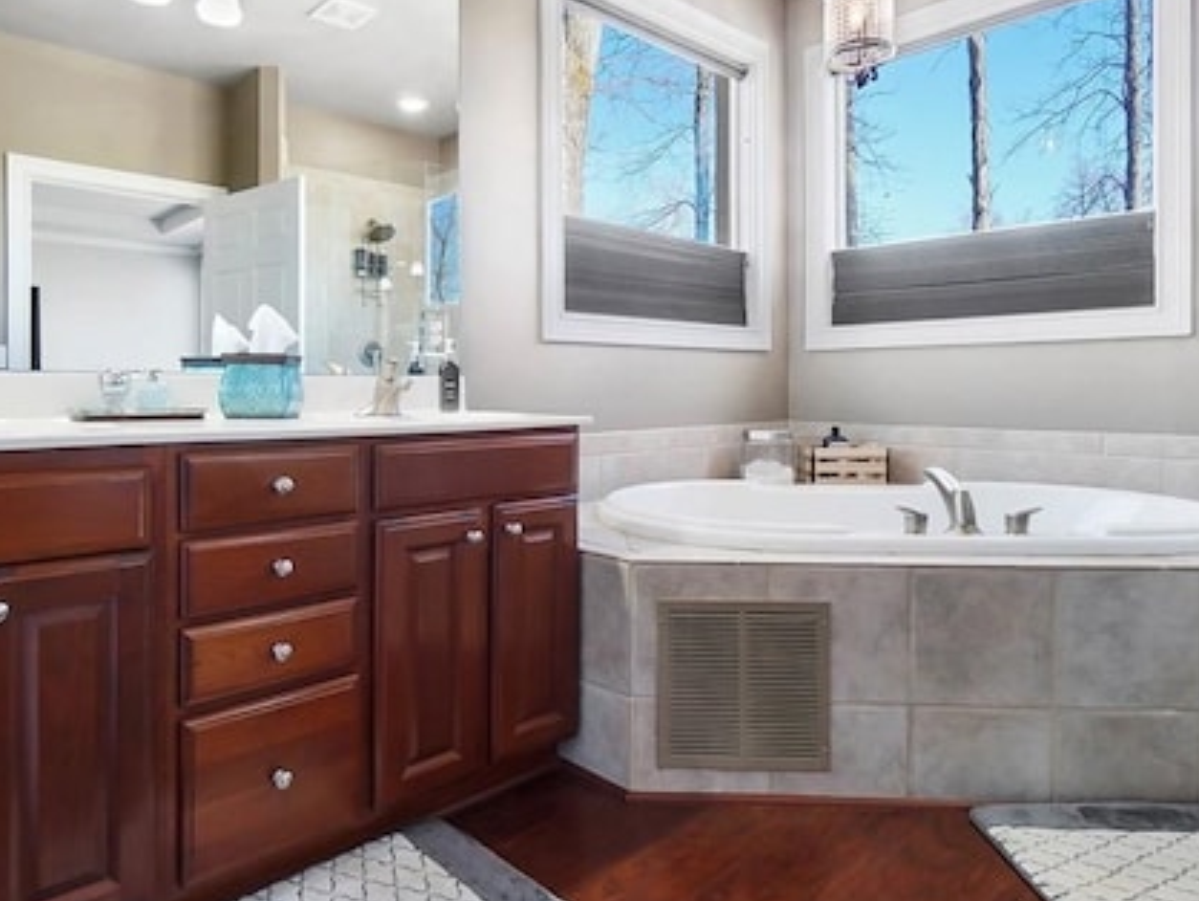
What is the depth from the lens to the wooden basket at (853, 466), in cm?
327.1
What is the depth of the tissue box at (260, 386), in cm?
192.1
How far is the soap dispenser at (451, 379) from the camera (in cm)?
247.7
